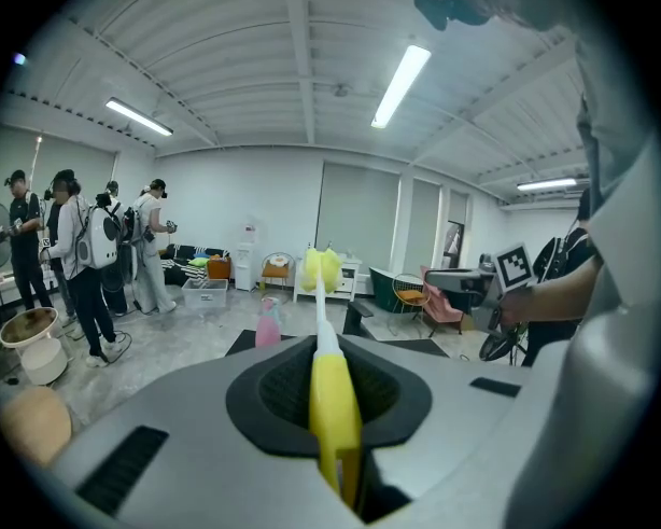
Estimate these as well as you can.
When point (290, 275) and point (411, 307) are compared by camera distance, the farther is point (290, 275).
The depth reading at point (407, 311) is 2.54 meters.
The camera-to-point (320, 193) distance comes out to 2.84 meters.
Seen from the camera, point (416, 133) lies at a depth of 1.92 meters.
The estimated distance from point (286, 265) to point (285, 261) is 0.07 meters.
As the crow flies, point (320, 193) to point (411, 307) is 2.57 meters.
